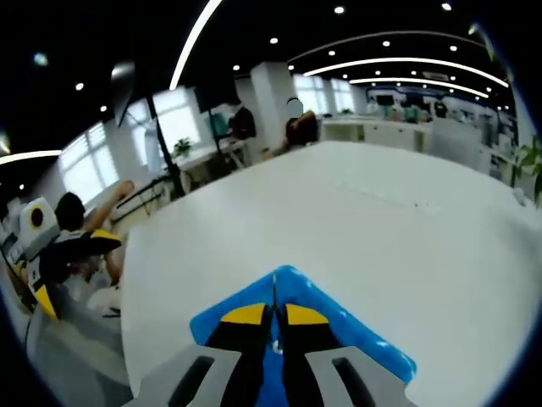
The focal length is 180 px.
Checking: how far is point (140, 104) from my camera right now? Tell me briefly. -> 2.394 m.
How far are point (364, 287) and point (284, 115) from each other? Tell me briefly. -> Roughly 3.756 m in a straight line.
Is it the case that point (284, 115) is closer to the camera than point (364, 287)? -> No
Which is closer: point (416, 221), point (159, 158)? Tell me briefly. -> Point (416, 221), it seems.
